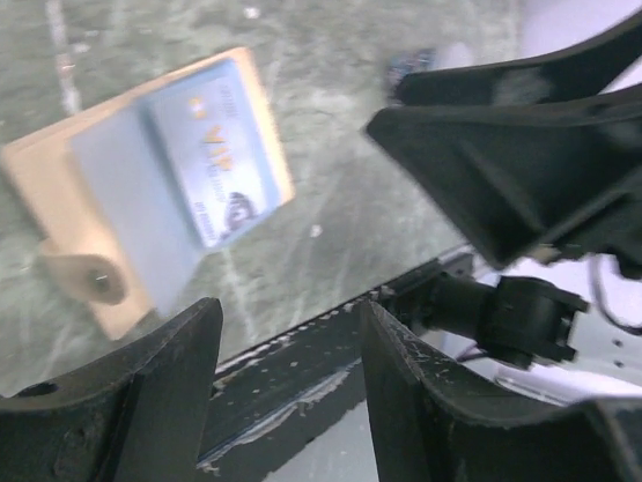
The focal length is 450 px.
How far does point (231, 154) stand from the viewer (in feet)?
0.89

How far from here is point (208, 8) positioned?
258 mm

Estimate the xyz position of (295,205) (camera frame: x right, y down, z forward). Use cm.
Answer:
(-1.9, -2.6, 33.8)

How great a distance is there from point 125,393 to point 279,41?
27.7cm

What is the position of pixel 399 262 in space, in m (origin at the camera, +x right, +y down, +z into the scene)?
(0.081, 0.023, 0.469)

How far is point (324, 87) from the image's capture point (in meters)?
0.34

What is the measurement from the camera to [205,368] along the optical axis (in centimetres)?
12.4

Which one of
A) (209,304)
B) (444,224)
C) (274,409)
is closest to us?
(209,304)

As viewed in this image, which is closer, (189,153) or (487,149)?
(487,149)

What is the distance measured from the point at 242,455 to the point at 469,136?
278mm

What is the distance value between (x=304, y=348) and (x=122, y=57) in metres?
0.25

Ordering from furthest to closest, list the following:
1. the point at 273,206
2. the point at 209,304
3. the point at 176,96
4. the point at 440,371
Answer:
the point at 273,206, the point at 176,96, the point at 209,304, the point at 440,371

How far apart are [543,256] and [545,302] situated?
0.27 m

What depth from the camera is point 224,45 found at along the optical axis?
0.27m

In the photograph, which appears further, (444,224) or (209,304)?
(444,224)

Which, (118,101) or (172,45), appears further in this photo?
(172,45)

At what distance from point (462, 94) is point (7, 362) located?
0.832 feet

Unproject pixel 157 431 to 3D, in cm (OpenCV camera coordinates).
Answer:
(-3.2, 3.8, 8.7)

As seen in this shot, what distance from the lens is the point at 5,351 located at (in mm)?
204

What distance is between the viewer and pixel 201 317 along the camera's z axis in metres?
0.12

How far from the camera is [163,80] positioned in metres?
0.24

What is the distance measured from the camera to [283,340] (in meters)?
0.35

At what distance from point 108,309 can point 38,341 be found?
36mm
